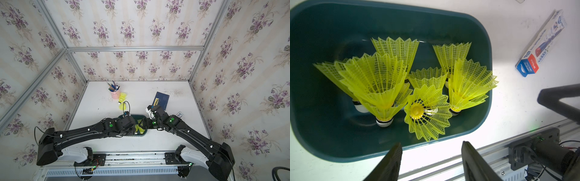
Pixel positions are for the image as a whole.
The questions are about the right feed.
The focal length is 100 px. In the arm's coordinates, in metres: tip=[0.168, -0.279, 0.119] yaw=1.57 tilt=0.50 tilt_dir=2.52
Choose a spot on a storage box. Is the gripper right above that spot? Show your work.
Storage box: at (484, 47)
Spot straight below the gripper: (422, 124)
Gap right in the picture ≈ 0.096 m
Gap up in the picture ≈ 0.107 m
Picture right, in the arm's axes = (cos(yaw), sin(yaw)) = (cos(1.57), sin(1.57)) = (0.001, 1.000)
Picture up, in the arm's axes = (-sin(yaw), cos(yaw)) = (-1.000, 0.001)
Move = gap right × picture right + gap up × picture up = 0.096 × (0.001, 1.000) + 0.107 × (-1.000, 0.001) = (-0.107, 0.096) m
Goal = tip + move = (0.168, -0.279) + (-0.107, 0.096) = (0.061, -0.183) m
Length of the move = √((-0.107)² + 0.096²) = 0.144 m
Lined up (within 0.02 m)? 0.144 ≥ 0.02, so no
